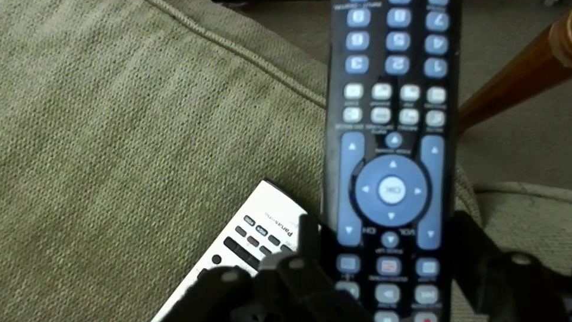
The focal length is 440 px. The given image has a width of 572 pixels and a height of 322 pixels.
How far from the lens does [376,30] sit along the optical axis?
0.160 metres

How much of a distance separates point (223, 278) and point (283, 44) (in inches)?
11.09

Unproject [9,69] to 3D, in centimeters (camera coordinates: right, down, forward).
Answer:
(-19.9, -6.6, 32.6)

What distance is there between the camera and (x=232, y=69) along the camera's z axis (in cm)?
32.5

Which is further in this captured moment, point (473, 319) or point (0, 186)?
point (0, 186)

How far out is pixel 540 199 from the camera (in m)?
0.291

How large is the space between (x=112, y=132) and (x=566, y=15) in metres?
0.359

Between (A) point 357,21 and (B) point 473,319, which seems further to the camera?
(B) point 473,319

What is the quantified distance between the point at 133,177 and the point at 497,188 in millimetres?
280

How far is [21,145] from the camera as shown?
0.318m

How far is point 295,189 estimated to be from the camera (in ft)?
1.007

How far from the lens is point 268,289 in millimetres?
119

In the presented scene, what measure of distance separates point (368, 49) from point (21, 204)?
0.276 metres

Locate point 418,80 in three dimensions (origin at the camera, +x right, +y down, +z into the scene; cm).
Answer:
(4.8, -2.9, 15.7)

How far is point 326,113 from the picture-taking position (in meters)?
0.162

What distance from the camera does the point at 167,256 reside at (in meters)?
0.305

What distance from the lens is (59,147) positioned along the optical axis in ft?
1.049

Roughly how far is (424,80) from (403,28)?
0.020m

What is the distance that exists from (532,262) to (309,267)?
0.063m

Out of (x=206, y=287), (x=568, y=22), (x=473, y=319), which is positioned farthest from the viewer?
(x=568, y=22)

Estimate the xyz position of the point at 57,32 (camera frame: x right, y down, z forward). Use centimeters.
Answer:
(-16.5, -9.3, 32.8)

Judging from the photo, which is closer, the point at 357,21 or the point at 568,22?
the point at 357,21

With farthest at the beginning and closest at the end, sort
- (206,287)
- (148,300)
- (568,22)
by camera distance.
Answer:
(568,22) > (148,300) > (206,287)
